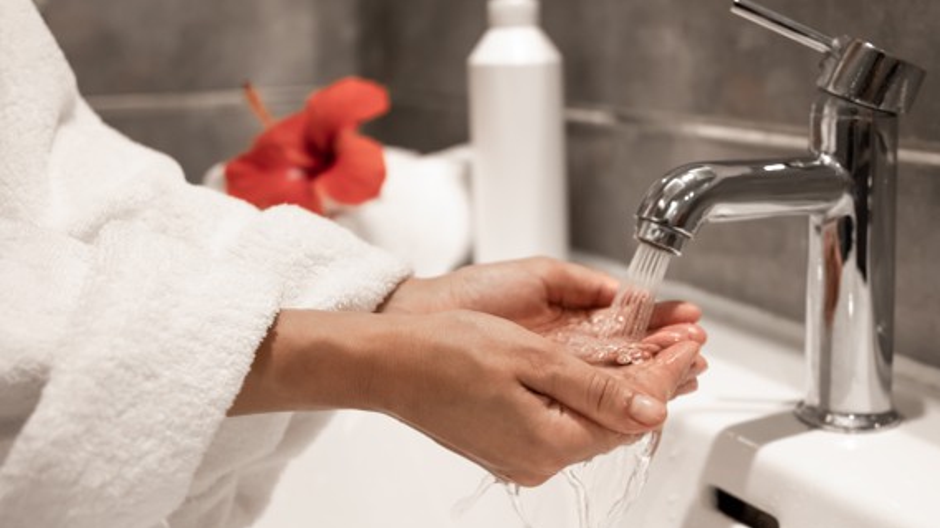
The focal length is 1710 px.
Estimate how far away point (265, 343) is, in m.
0.66
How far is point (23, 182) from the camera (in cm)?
72.0
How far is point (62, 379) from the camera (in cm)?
60.7
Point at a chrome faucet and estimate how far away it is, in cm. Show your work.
Pixel: (831, 212)
Edges: (798, 24), (841, 431)
Span in the image = sqrt((841 - 798)^2 + (431 - 24)^2) = 409 px
Real span: about 17.5 cm
Distance = focal length * real span / span in the image = 1710 * 17.5 / 409 = 73.2 cm
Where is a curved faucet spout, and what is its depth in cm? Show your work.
Pixel: (738, 196)
Edges: (637, 212), (849, 177)
Span in the image = sqrt((849 - 637)^2 + (212 - 177)^2) = 215 px
Real span: about 8.8 cm
Distance = focal length * real span / span in the image = 1710 * 8.8 / 215 = 70.0 cm
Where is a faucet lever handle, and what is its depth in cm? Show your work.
Pixel: (846, 62)
Edges: (733, 2), (912, 98)
Span in the image = sqrt((912 - 733)^2 + (98 - 2)^2) = 203 px
Real span: about 8.4 cm
Distance = focal length * real span / span in the image = 1710 * 8.4 / 203 = 70.8 cm
